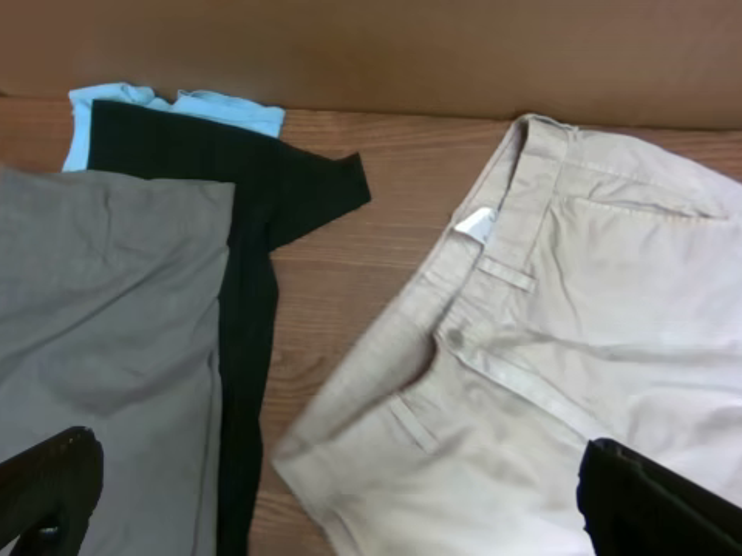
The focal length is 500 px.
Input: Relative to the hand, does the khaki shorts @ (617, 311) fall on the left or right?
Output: Confirmed: right.
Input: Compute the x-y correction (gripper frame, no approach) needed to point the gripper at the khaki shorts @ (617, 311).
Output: Go 9.8in right and 6.1in down.
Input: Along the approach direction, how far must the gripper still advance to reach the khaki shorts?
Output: Approximately 12.8in.
